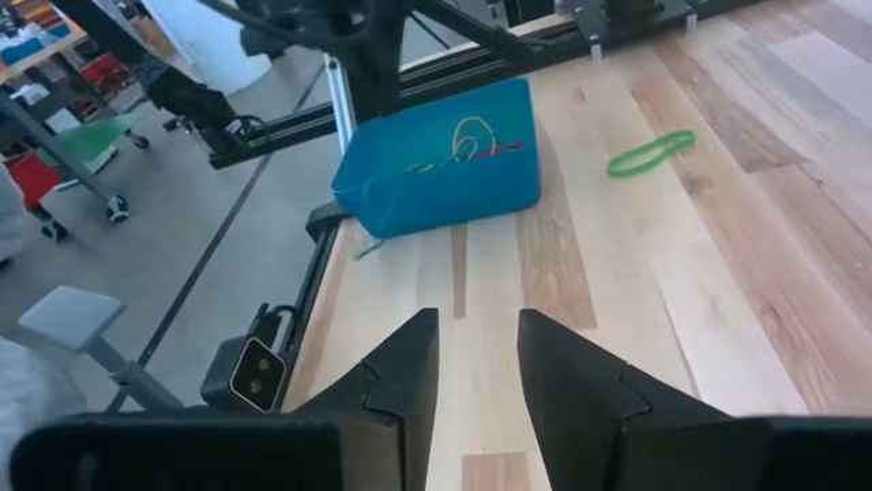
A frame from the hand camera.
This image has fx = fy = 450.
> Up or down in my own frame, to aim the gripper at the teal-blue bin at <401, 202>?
Down
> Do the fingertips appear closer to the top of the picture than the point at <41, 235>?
No
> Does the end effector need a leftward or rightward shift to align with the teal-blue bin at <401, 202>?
Left
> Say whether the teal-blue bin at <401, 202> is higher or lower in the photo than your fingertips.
Higher
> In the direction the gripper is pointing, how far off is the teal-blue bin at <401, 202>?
Approximately 27.5 centimeters
